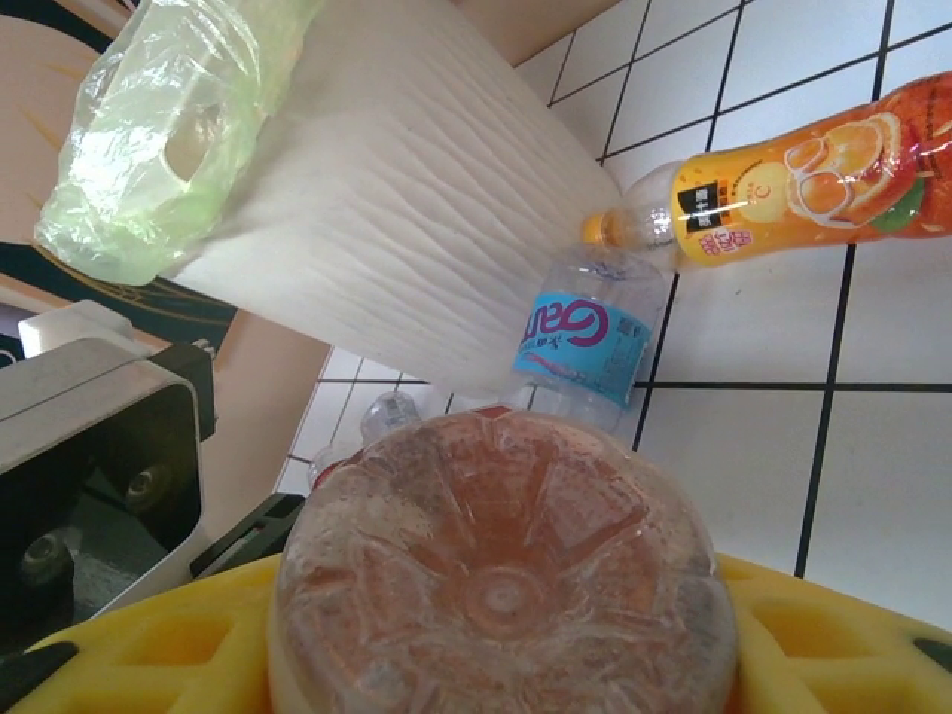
**If the blue-labelled bottle near <583, 335> is handed over to where the orange bottle near <805, 167> sits, which way does it travel in the image, right or left?**
right

**Gripper shoves the orange bottle near <805, 167> sideways, camera view: which way does it go, left or right?**
right

